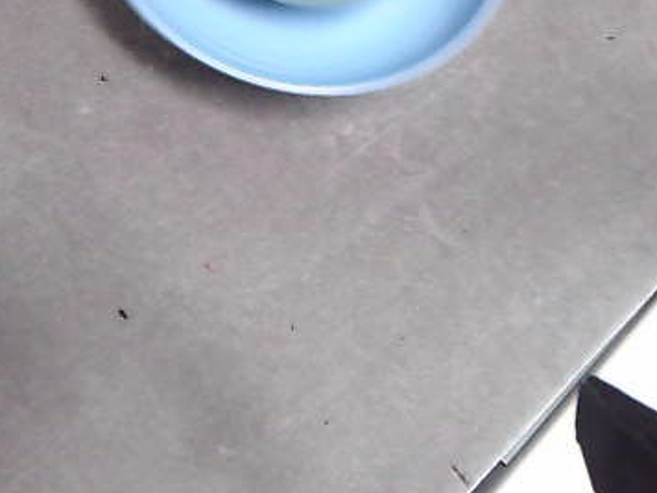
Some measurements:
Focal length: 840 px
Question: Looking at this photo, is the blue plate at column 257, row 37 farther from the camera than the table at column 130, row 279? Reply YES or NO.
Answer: YES

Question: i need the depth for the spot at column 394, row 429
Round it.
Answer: About 37 centimetres.

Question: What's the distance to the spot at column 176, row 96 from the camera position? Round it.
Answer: Its depth is about 41 centimetres.

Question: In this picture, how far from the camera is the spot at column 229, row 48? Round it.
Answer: It's about 41 centimetres away.

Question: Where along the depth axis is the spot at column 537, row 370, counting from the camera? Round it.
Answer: Somewhere near 39 centimetres.

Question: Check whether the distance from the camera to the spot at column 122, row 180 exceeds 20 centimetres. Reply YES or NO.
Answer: YES

